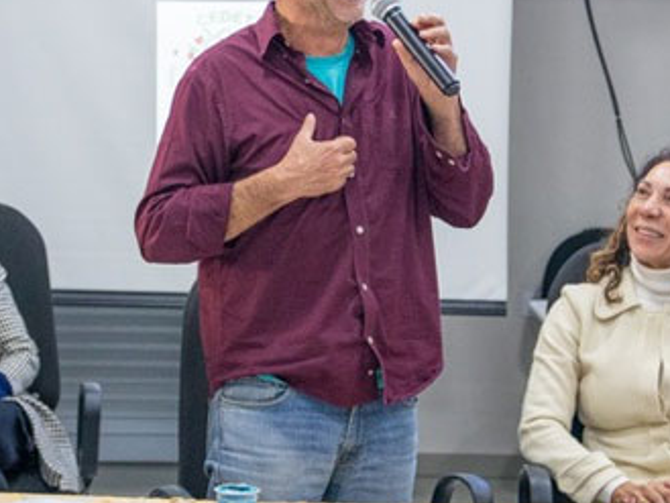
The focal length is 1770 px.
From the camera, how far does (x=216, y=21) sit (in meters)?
5.32

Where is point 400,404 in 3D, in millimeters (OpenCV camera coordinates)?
(103, 243, 2821)

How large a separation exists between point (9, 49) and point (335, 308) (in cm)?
280

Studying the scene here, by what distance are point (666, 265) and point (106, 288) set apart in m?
2.42

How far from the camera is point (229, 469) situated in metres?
2.78

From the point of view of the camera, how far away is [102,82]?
5325 mm

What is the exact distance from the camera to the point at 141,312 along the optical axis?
5845 mm

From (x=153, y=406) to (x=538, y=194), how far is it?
148 cm

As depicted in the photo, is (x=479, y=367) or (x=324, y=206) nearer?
(x=324, y=206)

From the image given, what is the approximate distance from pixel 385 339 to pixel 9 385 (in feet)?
5.19

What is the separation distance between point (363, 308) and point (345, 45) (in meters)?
0.44

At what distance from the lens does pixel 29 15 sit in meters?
5.30

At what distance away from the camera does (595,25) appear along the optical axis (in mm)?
5976

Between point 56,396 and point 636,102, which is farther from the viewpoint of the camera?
point 636,102

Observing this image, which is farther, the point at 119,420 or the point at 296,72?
the point at 119,420

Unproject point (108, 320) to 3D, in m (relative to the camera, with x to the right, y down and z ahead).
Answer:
(-0.75, 0.23, 5.85)

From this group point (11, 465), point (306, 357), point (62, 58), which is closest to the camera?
point (306, 357)

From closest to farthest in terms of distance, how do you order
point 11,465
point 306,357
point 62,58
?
point 306,357 < point 11,465 < point 62,58

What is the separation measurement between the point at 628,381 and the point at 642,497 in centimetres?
24

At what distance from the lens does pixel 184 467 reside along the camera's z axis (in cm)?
364

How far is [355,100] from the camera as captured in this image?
280 centimetres

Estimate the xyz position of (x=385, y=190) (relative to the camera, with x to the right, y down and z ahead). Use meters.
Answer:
(0.08, -0.10, 2.80)

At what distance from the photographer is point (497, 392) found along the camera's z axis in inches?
237
